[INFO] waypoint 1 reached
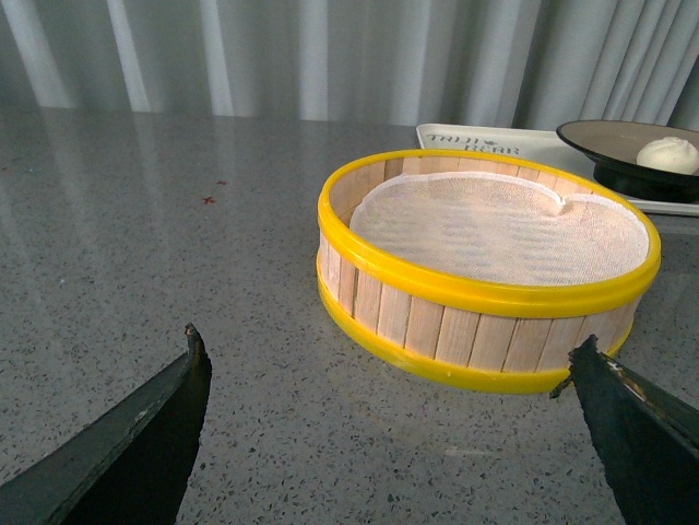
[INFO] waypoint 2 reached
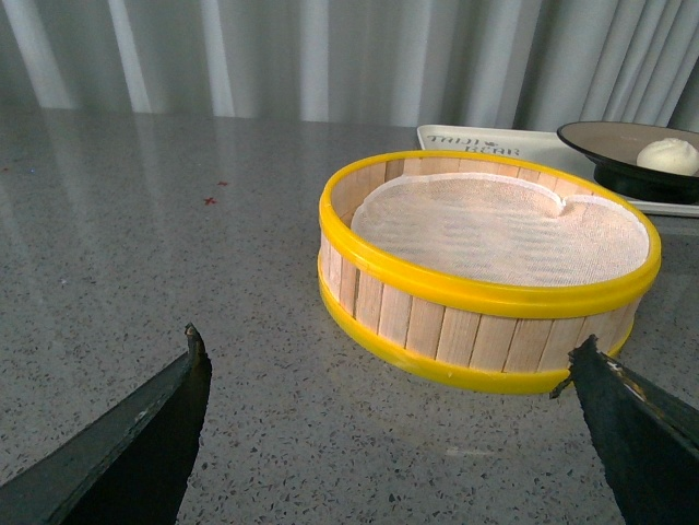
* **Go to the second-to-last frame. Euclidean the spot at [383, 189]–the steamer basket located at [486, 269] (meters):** 0.116
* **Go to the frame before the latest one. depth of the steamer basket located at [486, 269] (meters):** 0.290
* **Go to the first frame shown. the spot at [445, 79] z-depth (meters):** 0.687
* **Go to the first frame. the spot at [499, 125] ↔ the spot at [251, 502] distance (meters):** 0.688
